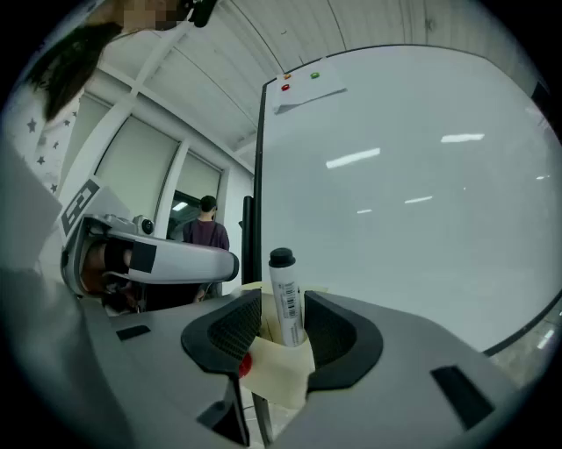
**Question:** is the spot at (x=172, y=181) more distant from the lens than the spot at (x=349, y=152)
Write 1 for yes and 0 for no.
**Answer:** 1

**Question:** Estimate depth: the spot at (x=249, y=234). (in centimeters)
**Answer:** That's 24.1 centimeters.

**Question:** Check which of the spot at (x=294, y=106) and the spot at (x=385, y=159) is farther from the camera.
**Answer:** I think the spot at (x=294, y=106).

